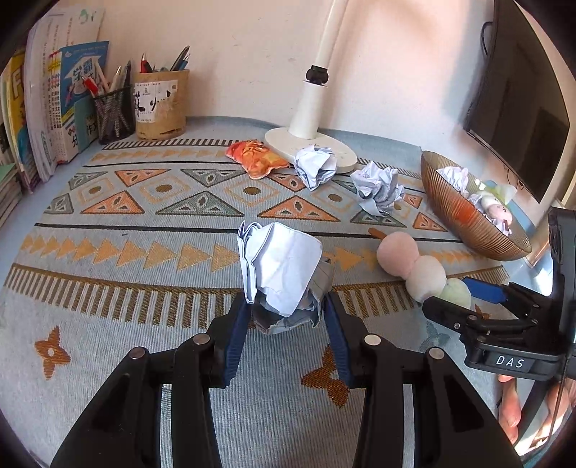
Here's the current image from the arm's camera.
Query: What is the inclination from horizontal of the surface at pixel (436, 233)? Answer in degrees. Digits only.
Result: 0
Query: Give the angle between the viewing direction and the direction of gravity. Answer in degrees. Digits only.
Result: 47
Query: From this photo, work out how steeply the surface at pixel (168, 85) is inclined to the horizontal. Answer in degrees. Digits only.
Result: 88
